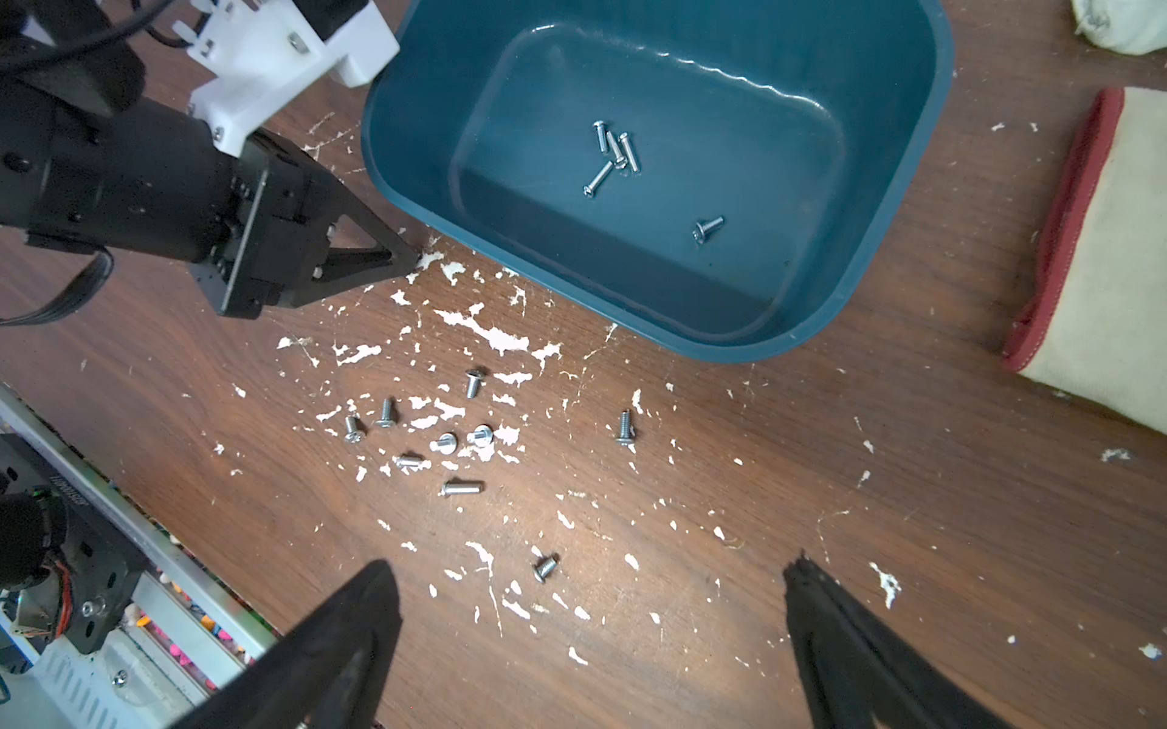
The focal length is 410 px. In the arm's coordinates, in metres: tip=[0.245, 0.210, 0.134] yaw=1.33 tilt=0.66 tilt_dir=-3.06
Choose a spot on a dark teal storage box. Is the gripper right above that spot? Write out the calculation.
Dark teal storage box: at (631, 296)
Where the gripper would land: (645, 496)
Offset right in the picture ≈ -0.006 m
Offset up in the picture ≈ 0.103 m
Picture right, in the arm's axes = (cos(yaw), sin(yaw)) = (cos(1.33), sin(1.33)) = (0.238, 0.971)
Picture up, in the arm's axes = (-sin(yaw), cos(yaw)) = (-0.971, 0.238)
Move = offset right × picture right + offset up × picture up = -0.006 × (0.238, 0.971) + 0.103 × (-0.971, 0.238) = (-0.101, 0.019) m
Target = tip + move = (0.245, 0.210) + (-0.101, 0.019) = (0.144, 0.229) m
Length of the move = √((-0.101)² + 0.019²) = 0.103 m
Lined up (within 0.02 m)? 0.103 ≥ 0.02, so no
